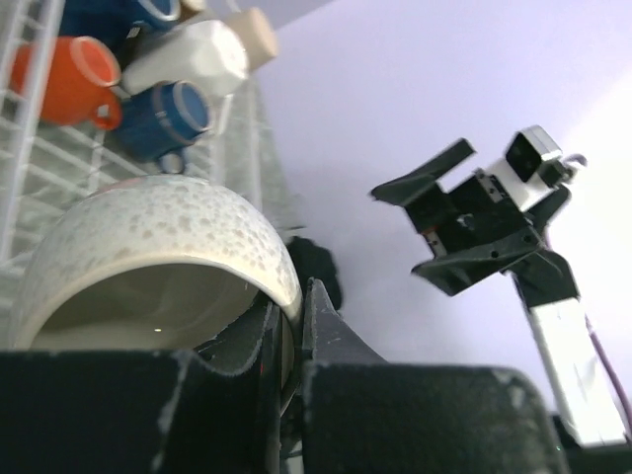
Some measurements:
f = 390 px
Query: What's the big blue mug @ 165,118's width?
A) 5 centimetres B) 3 centimetres C) 7 centimetres
Result: C)
Query: At what distance from the camera does the orange cup @ 84,68 appear?
A) 48 centimetres B) 29 centimetres
Result: B)
Query: Tell me the distance from the viewpoint to the big blue mug @ 165,118.
A) 24 centimetres B) 16 centimetres C) 35 centimetres
Result: C)
Query: How far would I have to move to get from the big blue mug @ 165,118 to the orange cup @ 84,68 in a straight line?
A) 4 centimetres B) 29 centimetres C) 7 centimetres D) 15 centimetres
Result: C)
